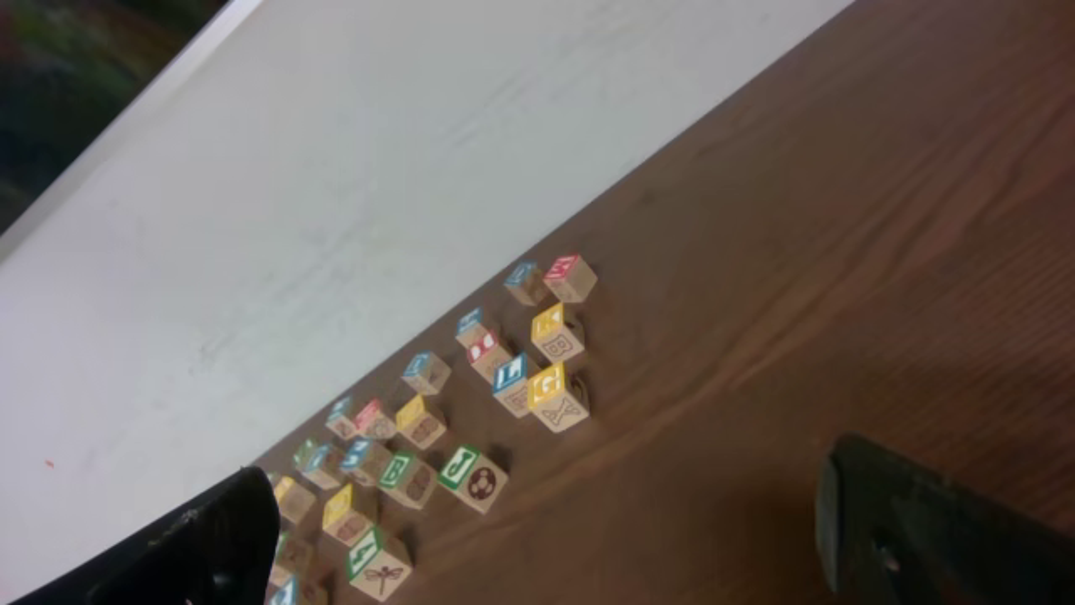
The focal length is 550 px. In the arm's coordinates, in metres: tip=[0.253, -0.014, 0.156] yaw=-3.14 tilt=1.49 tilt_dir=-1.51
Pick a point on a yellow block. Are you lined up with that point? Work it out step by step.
Yellow block: pixel (546, 385)
Going straight down, the gripper lands: below the picture
Offset right in the picture: about -0.085 m
Offset up in the picture: about 0.219 m
Picture right, in the arm's axes = (cos(yaw), sin(yaw)) = (cos(-3.14), sin(-3.14)) = (-1.000, -0.002)
Picture up, in the arm's axes = (-sin(yaw), cos(yaw)) = (0.002, -1.000)
Move = offset right * picture right + offset up * picture up = -0.085 * (-1.000, -0.002) + 0.219 * (0.002, -1.000) = (0.085, -0.219) m
New position = tip + move = (0.253, -0.014) + (0.085, -0.219) = (0.338, -0.233) m
Length of the move = sqrt(0.085^2 + (-0.219)^2) = 0.235 m
Lined up (within 0.02 m)? 0.235 >= 0.02, so no
